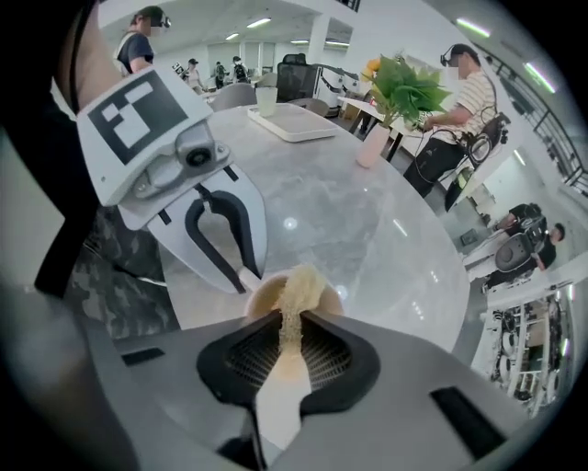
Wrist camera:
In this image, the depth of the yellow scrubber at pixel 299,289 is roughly 104 mm.
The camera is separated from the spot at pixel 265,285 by 119 mm.
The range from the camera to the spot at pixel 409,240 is 263 mm.
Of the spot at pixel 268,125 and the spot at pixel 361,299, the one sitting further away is the spot at pixel 268,125.
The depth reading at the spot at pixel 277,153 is 327 mm.
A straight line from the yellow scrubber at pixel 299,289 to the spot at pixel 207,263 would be 76 mm long.
